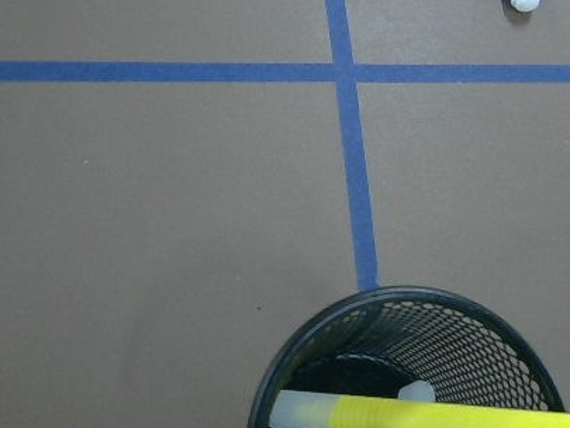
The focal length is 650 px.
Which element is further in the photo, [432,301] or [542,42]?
[542,42]

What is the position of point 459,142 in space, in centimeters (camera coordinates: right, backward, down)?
(8.4, -31.1, -3.5)

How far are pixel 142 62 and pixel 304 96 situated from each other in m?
0.075

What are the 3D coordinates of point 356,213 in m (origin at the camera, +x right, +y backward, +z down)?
(0.033, -0.294, 0.000)

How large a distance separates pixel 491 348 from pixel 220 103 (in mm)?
171

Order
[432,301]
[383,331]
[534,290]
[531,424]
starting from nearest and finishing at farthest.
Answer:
[531,424] < [432,301] < [383,331] < [534,290]

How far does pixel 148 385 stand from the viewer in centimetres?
26.1

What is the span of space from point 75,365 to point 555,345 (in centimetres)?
20.5

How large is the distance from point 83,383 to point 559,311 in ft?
0.680

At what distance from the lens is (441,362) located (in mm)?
236

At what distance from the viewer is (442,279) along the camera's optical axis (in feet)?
0.940

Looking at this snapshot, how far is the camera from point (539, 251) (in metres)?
0.295

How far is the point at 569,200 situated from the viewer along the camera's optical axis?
30.6cm

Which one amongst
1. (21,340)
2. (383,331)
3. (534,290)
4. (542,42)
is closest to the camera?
(383,331)

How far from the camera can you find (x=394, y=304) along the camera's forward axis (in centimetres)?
19.3

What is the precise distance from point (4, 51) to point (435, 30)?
0.665 ft

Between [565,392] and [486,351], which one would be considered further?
[565,392]

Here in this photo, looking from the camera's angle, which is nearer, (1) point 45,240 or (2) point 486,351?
(2) point 486,351

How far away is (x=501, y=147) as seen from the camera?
12.29 inches

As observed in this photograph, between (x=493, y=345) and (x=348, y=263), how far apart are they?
98mm

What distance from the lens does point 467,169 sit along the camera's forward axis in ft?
1.005

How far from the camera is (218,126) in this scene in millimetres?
302

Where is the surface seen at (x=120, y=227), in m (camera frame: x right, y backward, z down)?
(-0.069, -0.282, 0.006)
